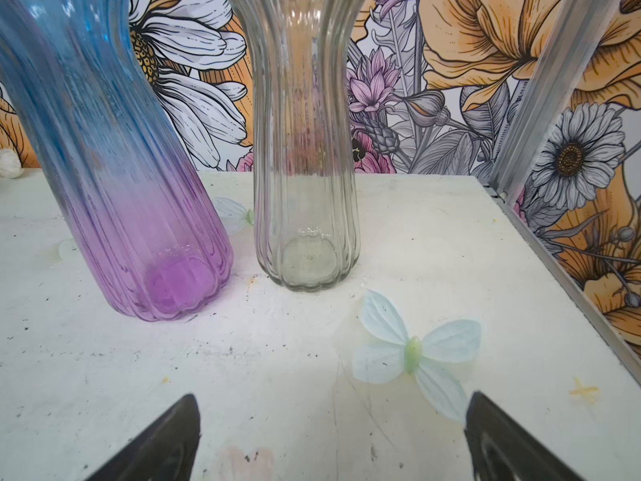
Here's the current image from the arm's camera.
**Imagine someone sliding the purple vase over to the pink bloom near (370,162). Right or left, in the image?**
right

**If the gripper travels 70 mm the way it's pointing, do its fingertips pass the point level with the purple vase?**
nope

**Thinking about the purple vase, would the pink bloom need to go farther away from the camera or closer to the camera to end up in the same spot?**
closer

